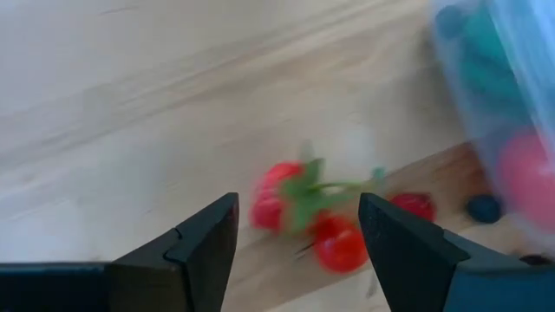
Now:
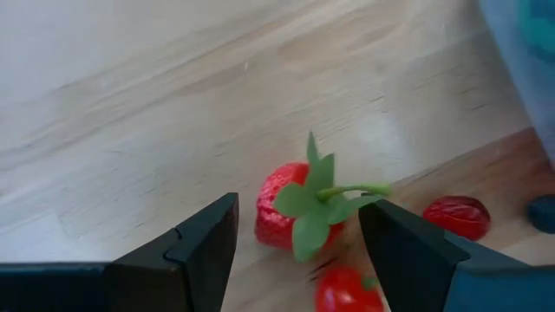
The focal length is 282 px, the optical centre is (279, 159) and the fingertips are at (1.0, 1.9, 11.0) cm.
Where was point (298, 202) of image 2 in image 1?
[290, 192]
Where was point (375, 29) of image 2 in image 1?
[352, 56]
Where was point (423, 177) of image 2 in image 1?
[387, 177]
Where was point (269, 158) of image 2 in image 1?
[265, 156]
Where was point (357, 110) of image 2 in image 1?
[338, 120]
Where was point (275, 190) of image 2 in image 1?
[270, 183]
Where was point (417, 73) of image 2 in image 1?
[385, 93]
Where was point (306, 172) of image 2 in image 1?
[298, 171]
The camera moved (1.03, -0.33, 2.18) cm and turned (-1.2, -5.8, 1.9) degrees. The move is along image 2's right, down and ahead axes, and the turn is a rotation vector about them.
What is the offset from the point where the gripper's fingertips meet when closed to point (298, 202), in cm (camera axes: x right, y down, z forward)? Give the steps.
In image 1: (290, 192)
Lens distortion: small
Corrected for the turn = (290, 192) rotated by (1.2, 5.8, -1.9) degrees = (320, 185)
Parallax in x = 320 - 298 = 22 px
Pixels from centre = 320 - 279 = 41 px
Depth = (focal length * move right - pixels from centre * move ahead) / parallax = (282 * 1.03 - 41 * 2.18) / 22 = (290.46 - 89.38) / 22 = 201.08 / 22 = 9.1 cm
Right of the camera = (x - centre x) * depth / focal length = (298 - 279) * 9.1 / 282 = 0.6 cm
Down from the camera = (y - centre y) * depth / focal length = (202 - 159) * 9.1 / 282 = 1.4 cm
Offset = (right, down, depth) - fingertips = (0.6, 1.4, 9.1) - (1.0, 1.9, 11.0) = (-0.4, -0.5, -1.9) cm
Between the fingers? maybe
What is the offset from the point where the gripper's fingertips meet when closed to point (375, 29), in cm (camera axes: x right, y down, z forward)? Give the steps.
In image 1: (352, 56)
Lens distortion: small
Corrected for the turn = (352, 56) rotated by (1.2, 5.8, -1.9) degrees = (380, 43)
Parallax in y = 43 - 29 = 14 px
Pixels from centre = 43 - 159 = -116 px
Depth = (focal length * move down - pixels from centre * move ahead) / parallax = (282 * (-0.33) - (-116) * 2.18) / 14 = (-93.06 - (-252.88)) / 14 = 159.82 / 14 = 11.4 cm
Right of the camera = (x - centre x) * depth / focal length = (375 - 279) * 11.4 / 282 = 3.9 cm
Down from the camera = (y - centre y) * depth / focal length = (29 - 159) * 11.4 / 282 = -5.3 cm
Offset = (right, down, depth) - fingertips = (3.9, -5.3, 11.4) - (1.0, 1.9, 11.0) = (2.9, -7.2, 0.4) cm
Between the fingers? no
